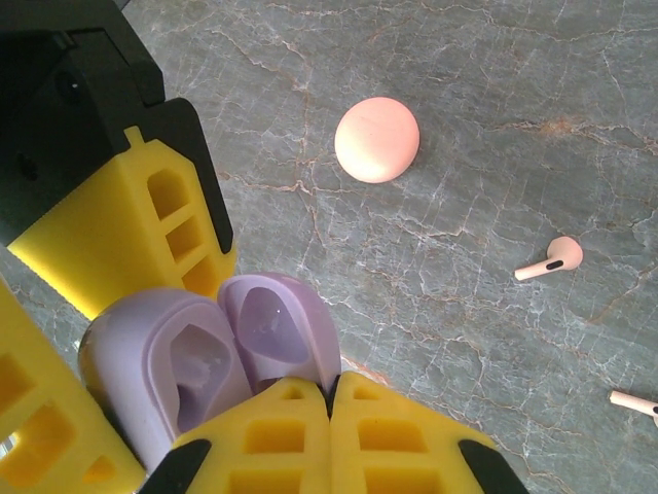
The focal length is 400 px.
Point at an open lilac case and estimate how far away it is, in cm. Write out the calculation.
Location: (170, 360)
Opposite edges: (99, 402), (320, 300)
Size in the image = sqrt((320 - 99)^2 + (402 - 300)^2) = 243 px
Actual size ≈ 4.4 cm
Depth = focal length * actual size / size in the image = 400 * 4.4 / 243 = 7.2 cm
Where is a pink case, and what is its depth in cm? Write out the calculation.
Location: (376, 139)
Opposite edges: (376, 97), (376, 182)
Size in the image = 182 - 97 = 85 px
Actual size ≈ 4.9 cm
Depth = focal length * actual size / size in the image = 400 * 4.9 / 85 = 23.1 cm
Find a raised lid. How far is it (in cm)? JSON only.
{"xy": [278, 319], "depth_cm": 8.2}
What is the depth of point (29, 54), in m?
0.065
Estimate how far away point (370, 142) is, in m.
0.227
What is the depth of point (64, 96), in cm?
7.0
